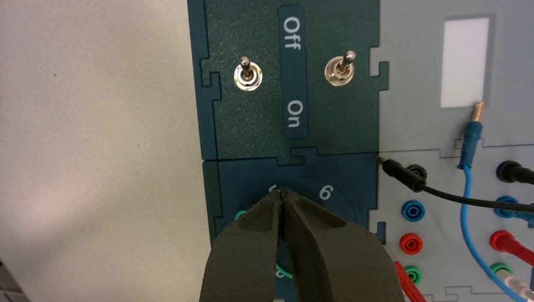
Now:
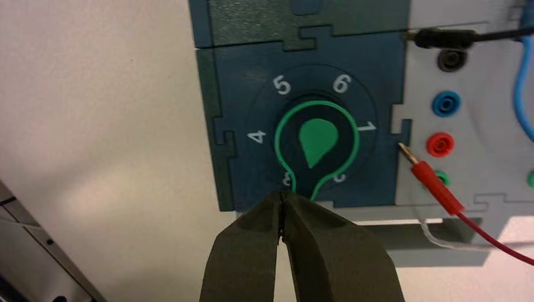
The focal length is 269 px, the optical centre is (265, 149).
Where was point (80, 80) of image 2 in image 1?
[90, 159]
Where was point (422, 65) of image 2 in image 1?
[391, 180]
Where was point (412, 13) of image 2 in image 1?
[380, 141]
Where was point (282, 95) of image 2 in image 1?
hidden
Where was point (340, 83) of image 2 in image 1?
[325, 192]
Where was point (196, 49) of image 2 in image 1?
[203, 160]
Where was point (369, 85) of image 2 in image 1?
[349, 194]
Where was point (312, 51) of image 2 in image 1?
[301, 166]
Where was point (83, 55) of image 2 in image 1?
[95, 139]
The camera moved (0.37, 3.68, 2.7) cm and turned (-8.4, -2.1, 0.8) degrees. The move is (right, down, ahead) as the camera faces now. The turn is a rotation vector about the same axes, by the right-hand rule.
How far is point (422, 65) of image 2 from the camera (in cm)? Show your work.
Match in image 1: (391, 180)
Lens distortion: small
With the camera's turn undone = (391, 180) rotated by (8.4, 2.1, -0.8) degrees = (403, 139)
Parallax in y = 139 - 65 = 74 px
Pixels from centre = 139 - 149 = -10 px
Depth = (focal length * move down - pixels from centre * move ahead) / parallax = (269 * 3.68 - (-10) * 2.7) / 74 = (989.92 - (-27)) / 74 = 1016.92 / 74 = 13.7 cm
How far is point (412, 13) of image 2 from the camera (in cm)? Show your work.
Match in image 1: (380, 141)
Lens distortion: small
With the camera's turn undone = (380, 141) rotated by (8.4, 2.1, -0.8) degrees = (393, 99)
Parallax in y = 99 - 13 = 86 px
Pixels from centre = 99 - 149 = -50 px
Depth = (focal length * move down - pixels from centre * move ahead) / parallax = (269 * 3.68 - (-50) * 2.7) / 86 = (989.92 - (-135)) / 86 = 1124.92 / 86 = 13.1 cm
